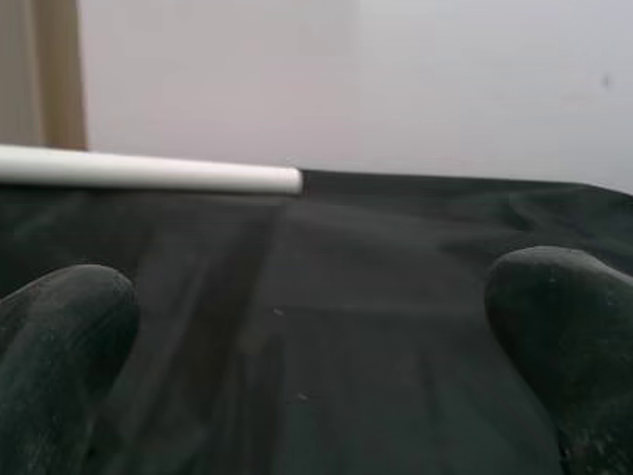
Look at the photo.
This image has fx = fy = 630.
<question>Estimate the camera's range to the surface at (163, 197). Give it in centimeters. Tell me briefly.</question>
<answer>From where the picture was taken, the surface at (163, 197) is about 50.7 centimeters away.</answer>
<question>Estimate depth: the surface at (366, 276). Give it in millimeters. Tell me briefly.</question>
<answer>In this image, the depth of the surface at (366, 276) is roughly 391 millimeters.</answer>
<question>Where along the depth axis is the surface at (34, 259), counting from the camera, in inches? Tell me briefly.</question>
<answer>Measured from the camera, the surface at (34, 259) is 14.7 inches away.</answer>
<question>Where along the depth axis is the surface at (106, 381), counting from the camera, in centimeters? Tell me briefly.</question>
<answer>The distance from the camera to the surface at (106, 381) is 8.7 centimeters.</answer>
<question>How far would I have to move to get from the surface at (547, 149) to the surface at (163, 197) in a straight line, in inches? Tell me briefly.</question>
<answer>The surface at (163, 197) lies at a distance from the surface at (547, 149) of about 13.1 inches.</answer>
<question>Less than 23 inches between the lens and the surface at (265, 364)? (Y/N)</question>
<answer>Y</answer>
